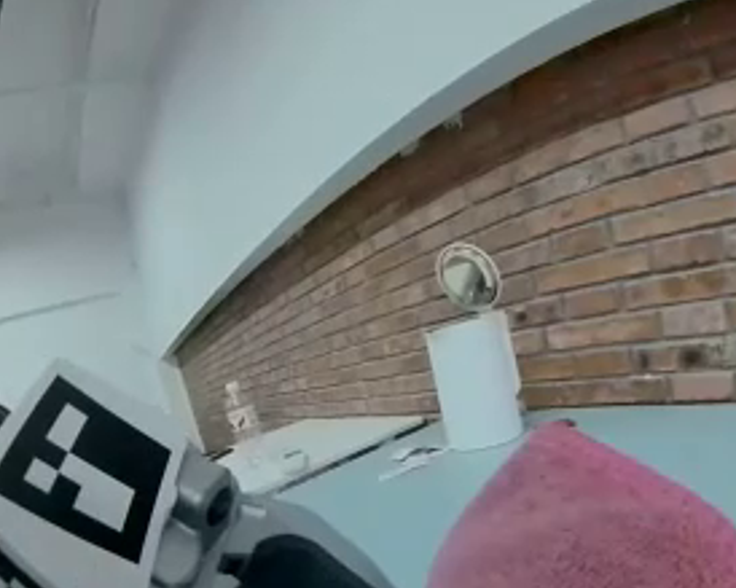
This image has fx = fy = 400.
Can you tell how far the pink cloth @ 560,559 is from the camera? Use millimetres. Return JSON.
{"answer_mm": 61}
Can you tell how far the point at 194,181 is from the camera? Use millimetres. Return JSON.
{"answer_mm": 2117}
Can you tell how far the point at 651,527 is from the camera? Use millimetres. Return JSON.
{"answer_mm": 56}
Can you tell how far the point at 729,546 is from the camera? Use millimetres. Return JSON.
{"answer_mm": 49}
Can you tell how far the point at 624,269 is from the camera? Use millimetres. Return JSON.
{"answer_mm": 641}
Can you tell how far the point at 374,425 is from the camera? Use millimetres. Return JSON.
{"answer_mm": 1165}
